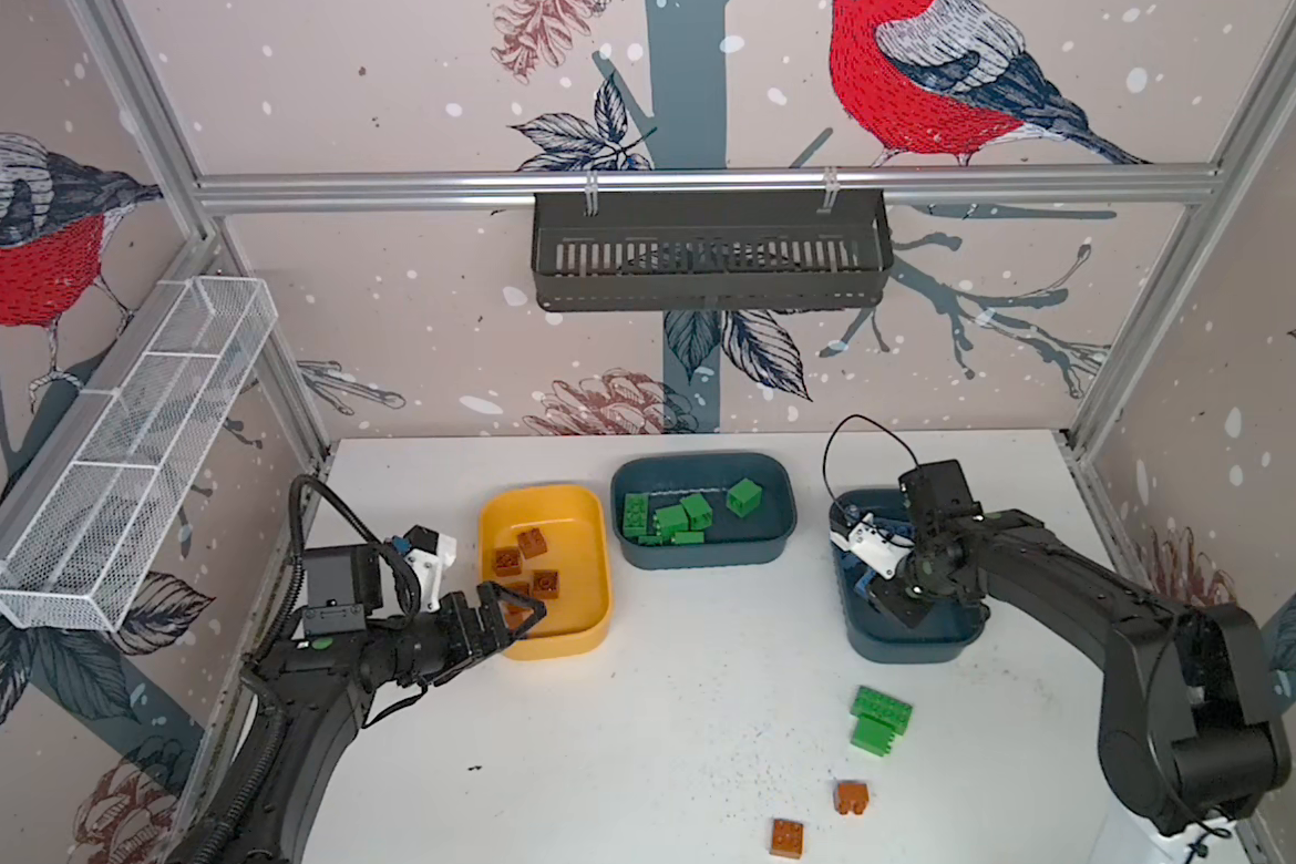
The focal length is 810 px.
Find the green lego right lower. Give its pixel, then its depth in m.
(871, 736), 0.926 m
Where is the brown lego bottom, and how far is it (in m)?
(788, 837), 0.840 m
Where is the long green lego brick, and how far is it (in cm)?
(636, 504), 114.4 cm
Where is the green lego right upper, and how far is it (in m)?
(880, 707), 0.942 m
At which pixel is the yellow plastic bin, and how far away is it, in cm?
(549, 543), 110.9 cm
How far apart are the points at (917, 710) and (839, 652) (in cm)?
11.3
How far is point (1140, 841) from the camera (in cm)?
54.7
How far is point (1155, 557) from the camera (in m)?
1.112
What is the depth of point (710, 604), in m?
1.071
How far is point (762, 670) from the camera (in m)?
0.990
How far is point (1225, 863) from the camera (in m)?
0.842
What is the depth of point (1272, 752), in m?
0.514
